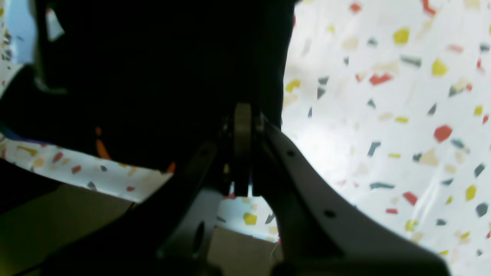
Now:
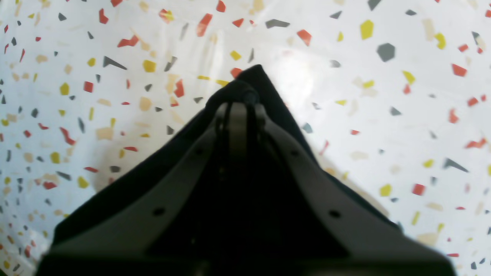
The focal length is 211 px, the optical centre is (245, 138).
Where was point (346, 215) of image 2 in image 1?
on the gripper
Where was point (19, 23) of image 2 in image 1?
out of view
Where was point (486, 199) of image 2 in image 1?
out of view
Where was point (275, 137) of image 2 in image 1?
on the gripper
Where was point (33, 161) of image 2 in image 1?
out of view
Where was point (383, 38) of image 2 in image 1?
out of view
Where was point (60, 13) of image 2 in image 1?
out of view
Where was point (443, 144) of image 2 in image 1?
out of view
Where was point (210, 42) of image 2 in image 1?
out of view
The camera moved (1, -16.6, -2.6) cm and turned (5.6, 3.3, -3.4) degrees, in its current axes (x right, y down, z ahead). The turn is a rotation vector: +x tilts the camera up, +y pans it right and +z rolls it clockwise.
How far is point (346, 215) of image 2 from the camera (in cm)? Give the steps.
Same point in image 1: it moves with the camera, so can't triangulate
Estimated depth ≈ 5.7 cm
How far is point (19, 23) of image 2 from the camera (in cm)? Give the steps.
Same point in image 1: out of view, so can't triangulate
Estimated depth ≈ 20.0 cm
